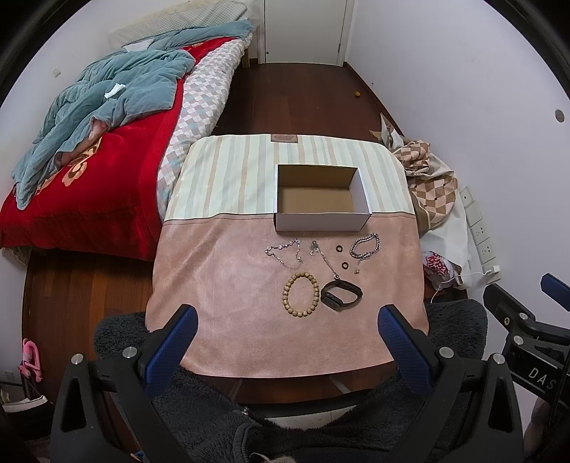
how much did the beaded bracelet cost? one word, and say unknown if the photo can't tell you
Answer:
unknown
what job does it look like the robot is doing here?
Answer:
it looks like it's about to put the jewelry and small items into the open box.
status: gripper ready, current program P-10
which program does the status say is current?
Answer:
the current program is P-10.
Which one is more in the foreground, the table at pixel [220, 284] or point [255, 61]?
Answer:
table at pixel [220, 284]
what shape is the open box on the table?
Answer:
it's rectangular.
